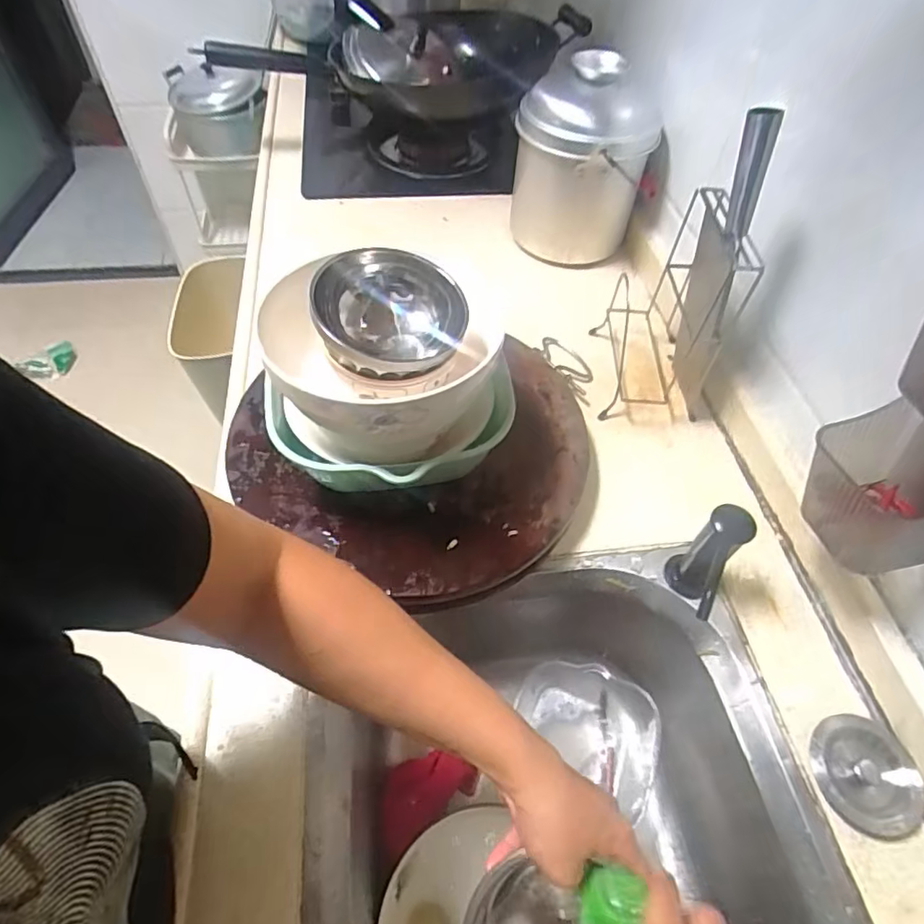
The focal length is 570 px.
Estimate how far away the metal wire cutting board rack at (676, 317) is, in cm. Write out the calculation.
Edge pixels: (715, 187), (616, 417)
Actual span ≈ 29.1 cm
Span in the image = √((715 - 616)² + (417 - 187)²) = 250 px
Depth = focal length × actual span / span in the image = 570 × 29.1 / 250 = 66.3 cm
